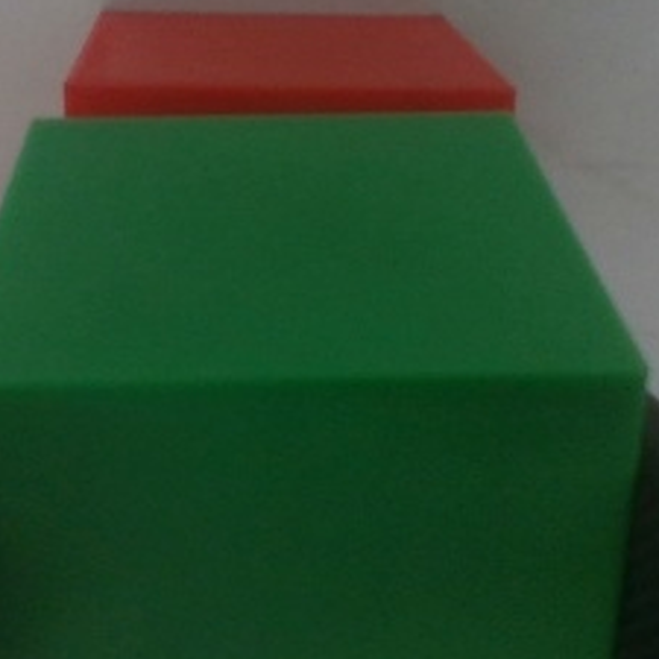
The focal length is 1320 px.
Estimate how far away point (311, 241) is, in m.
0.11
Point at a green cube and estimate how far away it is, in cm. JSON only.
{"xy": [285, 382], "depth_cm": 9.3}
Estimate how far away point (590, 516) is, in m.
0.10
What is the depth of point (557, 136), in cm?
19.9
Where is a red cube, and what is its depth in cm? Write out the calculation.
Location: (291, 68)
Endpoints: (74, 64), (493, 64)
Apparent size = 493 - 74 = 419 px
True size ≈ 5.3 cm
Depth = focal length * true size / apparent size = 1320 * 5.3 / 419 = 16.7 cm
